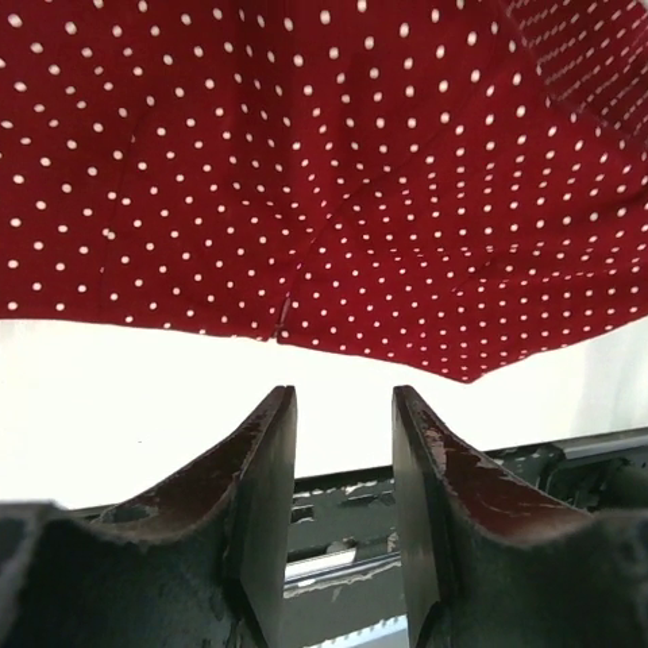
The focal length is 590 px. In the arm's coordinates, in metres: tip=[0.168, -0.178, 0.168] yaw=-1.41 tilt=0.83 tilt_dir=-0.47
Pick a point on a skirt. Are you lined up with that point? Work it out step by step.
Skirt: pixel (284, 161)
Where the gripper would land, going straight down: (165, 297)
Error right in the picture ≈ 0.054 m
Error up in the picture ≈ 0.063 m
Picture right, in the arm's axes = (cos(yaw), sin(yaw)) = (cos(-1.41), sin(-1.41)) = (0.160, -0.987)
Picture up, in the arm's axes = (-sin(yaw), cos(yaw)) = (0.987, 0.160)
Move = error right × picture right + error up × picture up = 0.054 × (0.160, -0.987) + 0.063 × (0.987, 0.160) = (0.071, -0.043) m
New position = tip + move = (0.168, -0.178) + (0.071, -0.043) = (0.239, -0.221) m
Length of the move = √(0.071² + (-0.043)²) = 0.083 m
Lined up (within 0.02 m)? 0.083 ≥ 0.02, so no
